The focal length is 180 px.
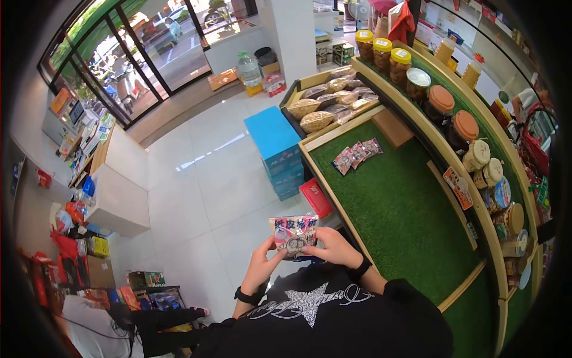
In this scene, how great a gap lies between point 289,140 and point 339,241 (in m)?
0.731

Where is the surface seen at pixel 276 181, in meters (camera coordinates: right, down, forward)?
(-0.047, 0.043, 1.189)

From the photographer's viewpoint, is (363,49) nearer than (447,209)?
Yes

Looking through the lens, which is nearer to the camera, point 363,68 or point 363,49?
point 363,49

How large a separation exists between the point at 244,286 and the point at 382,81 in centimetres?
77.5

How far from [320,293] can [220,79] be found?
316.1 cm

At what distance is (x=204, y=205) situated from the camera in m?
1.566

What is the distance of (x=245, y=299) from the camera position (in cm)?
32.2

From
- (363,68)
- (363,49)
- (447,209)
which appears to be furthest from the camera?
(447,209)

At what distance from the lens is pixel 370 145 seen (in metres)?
0.858

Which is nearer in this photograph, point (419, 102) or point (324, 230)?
point (324, 230)

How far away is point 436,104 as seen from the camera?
1.255ft

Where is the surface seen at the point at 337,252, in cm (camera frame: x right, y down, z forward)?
(11.2, 16.2, 34.6)

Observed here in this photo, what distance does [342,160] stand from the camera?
87.2 centimetres

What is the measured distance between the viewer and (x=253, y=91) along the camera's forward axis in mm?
2069

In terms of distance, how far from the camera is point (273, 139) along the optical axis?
1007 millimetres

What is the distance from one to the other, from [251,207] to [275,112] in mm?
820

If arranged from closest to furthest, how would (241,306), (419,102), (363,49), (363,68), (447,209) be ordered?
(241,306), (419,102), (363,49), (363,68), (447,209)

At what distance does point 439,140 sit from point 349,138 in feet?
1.791

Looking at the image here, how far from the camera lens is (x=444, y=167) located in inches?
17.11

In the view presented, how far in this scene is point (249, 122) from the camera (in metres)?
1.098

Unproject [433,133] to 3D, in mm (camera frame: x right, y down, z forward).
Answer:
(486, -135, 438)

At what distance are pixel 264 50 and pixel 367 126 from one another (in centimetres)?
162.3
